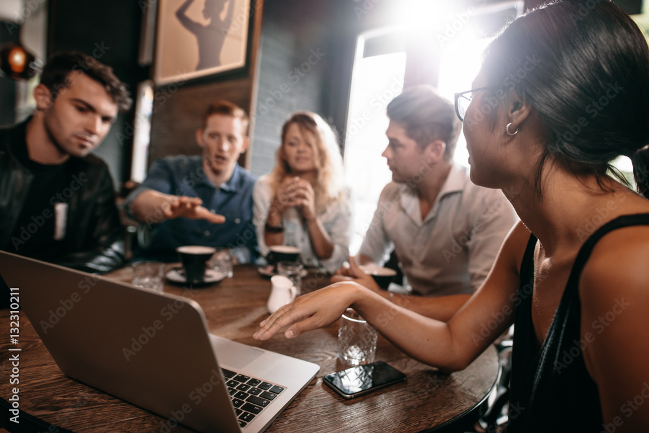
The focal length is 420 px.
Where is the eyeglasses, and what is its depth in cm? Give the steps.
Location: (466, 100)
Endpoints: (455, 111), (496, 86)
Apparent size = sqrt((496 - 455)**2 + (111 - 86)**2) = 48 px
Actual size ~ 8.2 cm
Distance from the camera = focal length * actual size / apparent size = 420 * 8.2 / 48 = 71.7 cm
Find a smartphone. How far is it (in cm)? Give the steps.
Location: (363, 379)
Endpoints: (327, 384), (405, 374)
Apparent size = sqrt((405 - 327)**2 + (384 - 374)**2) = 79 px
Actual size ~ 11.8 cm
Distance from the camera = focal length * actual size / apparent size = 420 * 11.8 / 79 = 62.7 cm
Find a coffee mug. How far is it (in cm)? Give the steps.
Location: (195, 261)
Endpoints: (192, 282), (196, 245)
Apparent size = sqrt((196 - 192)**2 + (282 - 245)**2) = 37 px
Actual size ~ 9.0 cm
Distance from the camera = focal length * actual size / apparent size = 420 * 9.0 / 37 = 102.2 cm
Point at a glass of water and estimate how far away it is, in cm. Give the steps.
Location: (355, 339)
Endpoints: (350, 308), (360, 364)
Apparent size = sqrt((360 - 350)**2 + (364 - 308)**2) = 57 px
Actual size ~ 9.5 cm
Distance from the camera = focal length * actual size / apparent size = 420 * 9.5 / 57 = 70.0 cm
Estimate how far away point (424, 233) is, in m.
1.36
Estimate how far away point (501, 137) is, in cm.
62.2
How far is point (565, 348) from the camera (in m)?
0.55
